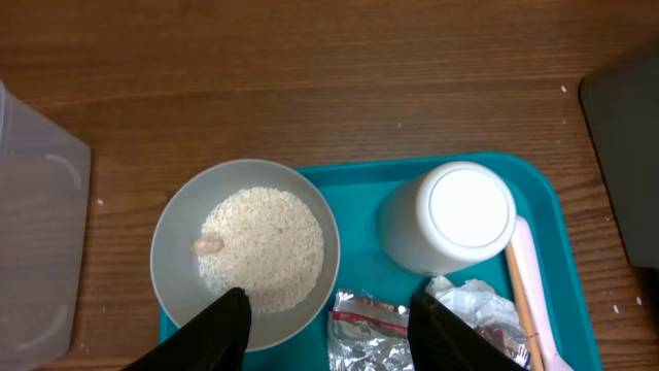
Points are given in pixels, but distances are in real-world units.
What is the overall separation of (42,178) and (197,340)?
0.729ft

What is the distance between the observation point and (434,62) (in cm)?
30.4

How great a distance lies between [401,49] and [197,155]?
204mm

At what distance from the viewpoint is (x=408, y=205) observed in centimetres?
19.4

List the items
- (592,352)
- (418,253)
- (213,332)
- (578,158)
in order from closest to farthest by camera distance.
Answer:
(213,332) → (418,253) → (592,352) → (578,158)

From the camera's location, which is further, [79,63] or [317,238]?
[79,63]

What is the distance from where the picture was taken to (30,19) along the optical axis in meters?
0.307

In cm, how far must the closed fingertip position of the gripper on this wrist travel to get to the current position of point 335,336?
15.0

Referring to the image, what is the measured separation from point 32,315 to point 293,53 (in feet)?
0.881

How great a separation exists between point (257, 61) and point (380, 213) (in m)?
0.174

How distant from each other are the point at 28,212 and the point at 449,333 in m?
0.246

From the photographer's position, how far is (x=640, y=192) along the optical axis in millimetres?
251

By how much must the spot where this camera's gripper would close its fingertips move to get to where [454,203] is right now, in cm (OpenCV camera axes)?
(6.9, -2.4, 8.8)

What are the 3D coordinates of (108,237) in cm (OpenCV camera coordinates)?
(-17.4, 4.0, 26.0)

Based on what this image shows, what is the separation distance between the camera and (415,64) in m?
0.303

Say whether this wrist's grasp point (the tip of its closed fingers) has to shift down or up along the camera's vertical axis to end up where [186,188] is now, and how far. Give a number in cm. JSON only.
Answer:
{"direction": "up", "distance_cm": 3.3}

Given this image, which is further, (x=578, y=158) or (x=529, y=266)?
(x=578, y=158)

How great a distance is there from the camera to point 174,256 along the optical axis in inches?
8.92

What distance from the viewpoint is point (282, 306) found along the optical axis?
0.796ft

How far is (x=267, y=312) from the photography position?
243mm

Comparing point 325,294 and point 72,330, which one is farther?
point 72,330

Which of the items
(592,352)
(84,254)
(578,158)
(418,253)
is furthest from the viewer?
(578,158)

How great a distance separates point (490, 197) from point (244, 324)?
15.0 centimetres

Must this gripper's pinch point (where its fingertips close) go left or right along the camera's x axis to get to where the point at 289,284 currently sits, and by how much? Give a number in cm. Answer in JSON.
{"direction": "left", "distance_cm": 2.9}

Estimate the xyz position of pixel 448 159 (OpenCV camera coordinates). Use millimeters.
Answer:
(92, -21, 262)

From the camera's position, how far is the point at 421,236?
0.183m

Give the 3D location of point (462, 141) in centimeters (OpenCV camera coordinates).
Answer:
(11.3, -3.8, 28.6)
